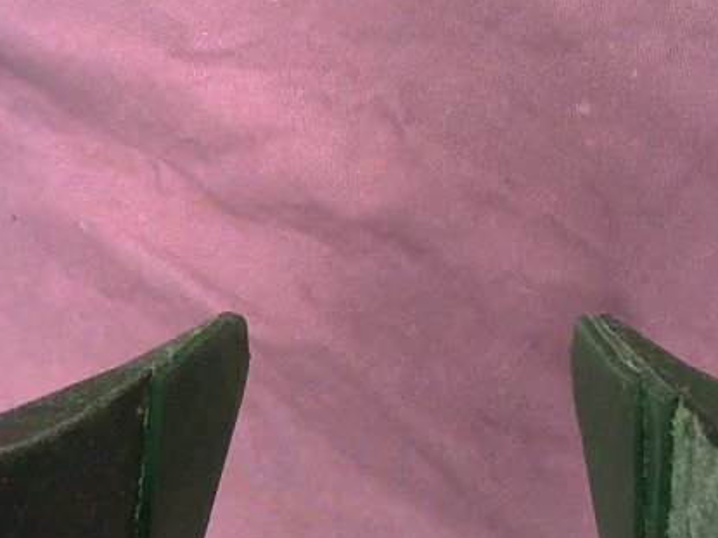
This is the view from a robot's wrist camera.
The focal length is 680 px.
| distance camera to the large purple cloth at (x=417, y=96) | 7.9 inches |
